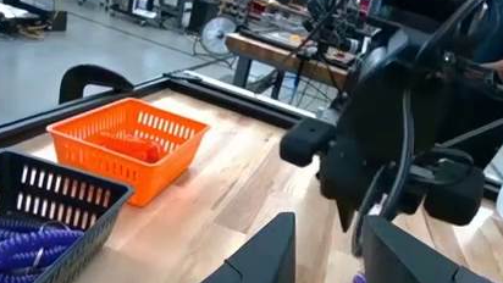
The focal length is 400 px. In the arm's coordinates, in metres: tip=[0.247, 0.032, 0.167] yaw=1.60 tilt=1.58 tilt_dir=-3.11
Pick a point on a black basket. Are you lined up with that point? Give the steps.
Black basket: at (9, 184)
Going straight down, the gripper lands: below the picture
Gap right in the picture ~ -0.225 m
Gap up in the picture ~ 0.207 m
Picture right, in the arm's axes = (cos(yaw), sin(yaw)) = (cos(1.60), sin(1.60)) = (-0.029, 1.000)
Picture up, in the arm's axes = (-sin(yaw), cos(yaw)) = (-1.000, -0.029)
Move = gap right * picture right + gap up * picture up = -0.225 * (-0.029, 1.000) + 0.207 * (-1.000, -0.029) = (-0.200, -0.231) m
Goal = tip + move = (0.247, 0.032) + (-0.200, -0.231) = (0.047, -0.199) m
Length of the move = sqrt((-0.200)**2 + (-0.231)**2) = 0.306 m
Lined up (within 0.02 m)? 0.306 >= 0.02, so no
